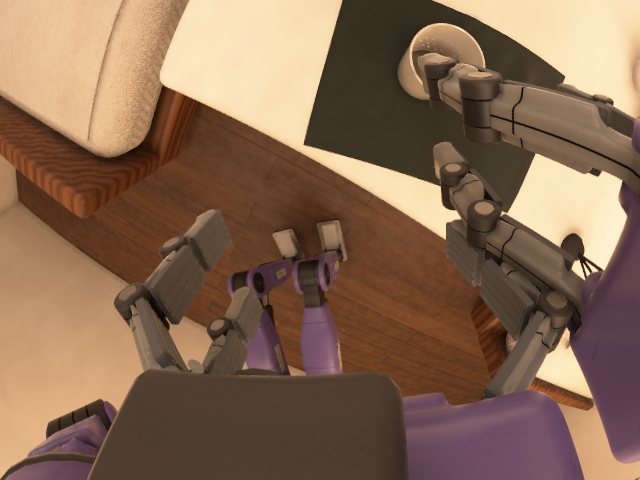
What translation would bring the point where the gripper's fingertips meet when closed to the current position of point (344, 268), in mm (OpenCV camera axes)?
(100, 128, 1199)

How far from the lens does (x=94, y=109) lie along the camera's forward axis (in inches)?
22.71

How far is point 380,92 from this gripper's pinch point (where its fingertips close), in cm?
23.3

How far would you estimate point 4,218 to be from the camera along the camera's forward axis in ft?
4.033

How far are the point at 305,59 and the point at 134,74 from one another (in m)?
0.599

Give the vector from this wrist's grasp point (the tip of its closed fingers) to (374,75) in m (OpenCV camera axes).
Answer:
(0.047, -0.192, 0.135)

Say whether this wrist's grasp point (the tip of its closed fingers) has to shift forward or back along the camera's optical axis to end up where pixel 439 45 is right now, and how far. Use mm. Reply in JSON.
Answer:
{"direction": "forward", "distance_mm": 79}

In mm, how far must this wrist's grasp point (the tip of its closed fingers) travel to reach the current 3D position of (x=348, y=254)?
1163

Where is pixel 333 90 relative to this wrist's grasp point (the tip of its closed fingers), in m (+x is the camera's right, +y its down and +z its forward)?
(0.000, -0.178, 0.150)

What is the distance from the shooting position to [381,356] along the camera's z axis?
1681 millimetres

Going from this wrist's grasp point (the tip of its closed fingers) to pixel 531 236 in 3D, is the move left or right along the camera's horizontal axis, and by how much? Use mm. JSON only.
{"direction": "right", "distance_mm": 63}

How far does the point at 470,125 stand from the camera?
0.081 metres

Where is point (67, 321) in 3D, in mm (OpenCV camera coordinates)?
(-1460, 471, 1181)

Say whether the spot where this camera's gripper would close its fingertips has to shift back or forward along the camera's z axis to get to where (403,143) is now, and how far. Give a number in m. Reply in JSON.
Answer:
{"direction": "forward", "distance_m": 0.173}

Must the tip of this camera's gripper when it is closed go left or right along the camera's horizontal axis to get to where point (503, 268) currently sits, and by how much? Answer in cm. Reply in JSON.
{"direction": "right", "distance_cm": 5.6}

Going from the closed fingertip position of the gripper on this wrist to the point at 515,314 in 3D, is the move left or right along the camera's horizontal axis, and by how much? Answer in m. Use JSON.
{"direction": "right", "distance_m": 0.056}

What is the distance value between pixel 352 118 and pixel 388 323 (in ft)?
4.540

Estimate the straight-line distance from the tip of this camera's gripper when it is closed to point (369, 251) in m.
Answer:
1.155

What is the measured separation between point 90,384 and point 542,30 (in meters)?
1.964

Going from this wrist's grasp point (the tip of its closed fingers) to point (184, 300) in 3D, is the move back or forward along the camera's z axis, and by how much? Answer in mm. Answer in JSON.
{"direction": "back", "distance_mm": 44}
